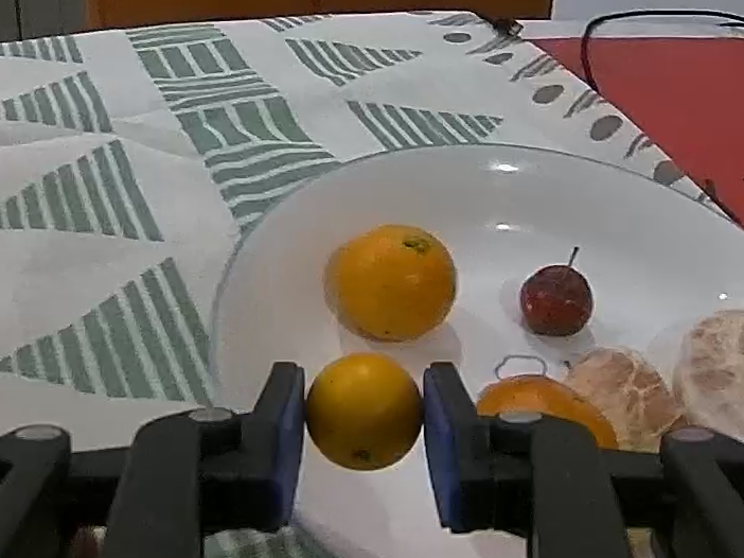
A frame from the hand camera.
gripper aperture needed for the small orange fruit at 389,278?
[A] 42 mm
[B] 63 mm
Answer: A
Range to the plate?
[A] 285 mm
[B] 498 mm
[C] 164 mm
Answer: A
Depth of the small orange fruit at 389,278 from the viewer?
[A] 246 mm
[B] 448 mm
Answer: A
